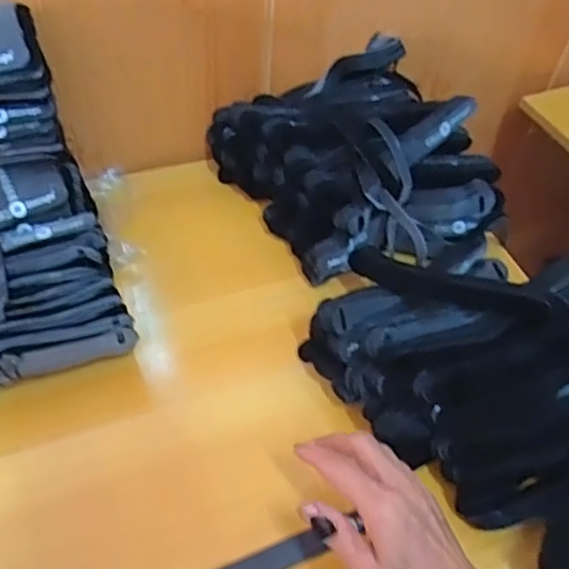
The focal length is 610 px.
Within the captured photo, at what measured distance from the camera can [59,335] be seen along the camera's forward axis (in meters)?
0.467

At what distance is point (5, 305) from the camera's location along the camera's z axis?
1.537 ft

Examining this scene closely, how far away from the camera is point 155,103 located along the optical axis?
0.637 m

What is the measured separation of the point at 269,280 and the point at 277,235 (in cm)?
5.2

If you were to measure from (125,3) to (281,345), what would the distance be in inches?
13.58

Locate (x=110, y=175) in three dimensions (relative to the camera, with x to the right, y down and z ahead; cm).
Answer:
(-19.1, -12.0, 67.2)

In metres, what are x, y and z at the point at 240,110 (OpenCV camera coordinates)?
(-0.046, -0.180, 0.633)

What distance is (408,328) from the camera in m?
0.475

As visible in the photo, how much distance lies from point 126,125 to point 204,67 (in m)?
0.102

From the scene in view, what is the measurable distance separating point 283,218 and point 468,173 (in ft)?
0.613

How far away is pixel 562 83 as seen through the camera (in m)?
0.864

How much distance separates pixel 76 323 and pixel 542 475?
374 millimetres

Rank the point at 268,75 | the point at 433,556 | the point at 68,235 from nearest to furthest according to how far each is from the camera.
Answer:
the point at 433,556
the point at 68,235
the point at 268,75

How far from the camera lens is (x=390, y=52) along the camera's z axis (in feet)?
2.251

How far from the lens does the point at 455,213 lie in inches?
23.12

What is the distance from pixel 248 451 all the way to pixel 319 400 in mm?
73

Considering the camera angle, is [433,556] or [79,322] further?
[79,322]

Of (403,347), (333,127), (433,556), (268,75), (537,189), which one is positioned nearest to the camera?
(433,556)

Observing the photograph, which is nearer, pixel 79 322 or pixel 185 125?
pixel 79 322

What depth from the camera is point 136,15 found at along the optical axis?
0.567 metres

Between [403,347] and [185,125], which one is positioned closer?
[403,347]

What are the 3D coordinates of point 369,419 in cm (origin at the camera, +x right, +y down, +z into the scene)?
(6.8, 10.8, 48.6)

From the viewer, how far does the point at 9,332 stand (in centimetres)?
45.3
